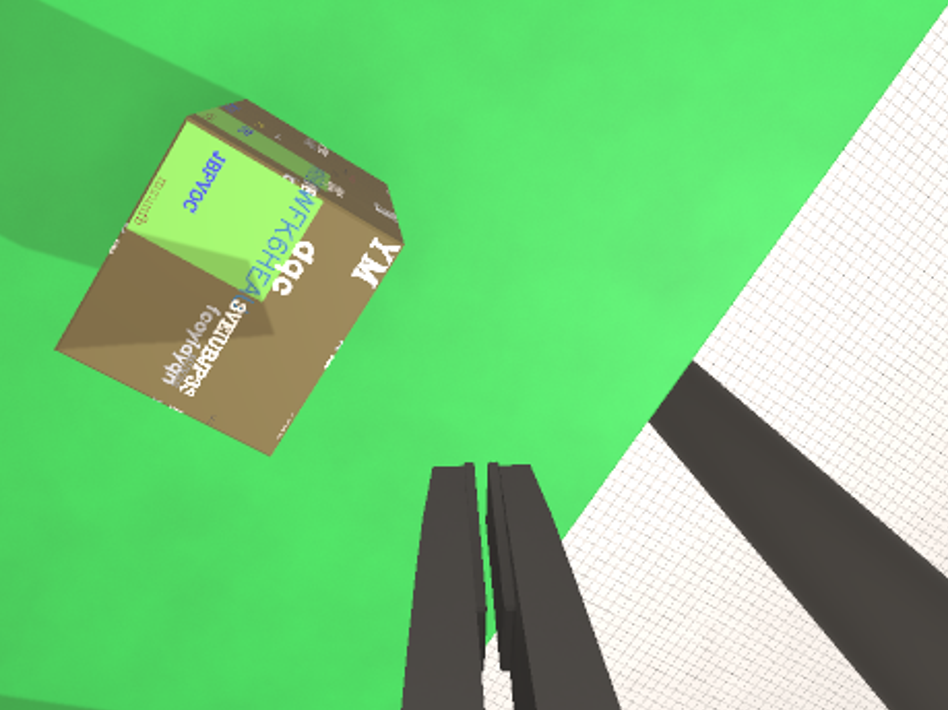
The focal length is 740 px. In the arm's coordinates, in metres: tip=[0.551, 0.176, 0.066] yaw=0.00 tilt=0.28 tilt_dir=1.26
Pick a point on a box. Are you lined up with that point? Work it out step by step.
Box: at (238, 273)
Going straight down, the gripper lands at: (414, 272)
Gap right in the image ≈ -0.049 m
Gap up in the image ≈ 0.029 m
Image right, in the arm's axes = (cos(yaw), sin(yaw)) = (cos(0.00), sin(0.00)) = (1.000, 0.000)
Image up, in the arm's axes = (-sin(yaw), cos(yaw)) = (0.000, 1.000)
Move = gap right · image right + gap up · image up = -0.049 · (1.000, 0.000) + 0.029 · (0.000, 1.000) = (-0.049, 0.029) m
Target = tip + move = (0.551, 0.176) + (-0.049, 0.029) = (0.502, 0.205) m
Distance to move = √((-0.049)² + 0.029²) = 0.057 m
Lined up (within 0.02 m)? 0.057 ≥ 0.02, so no
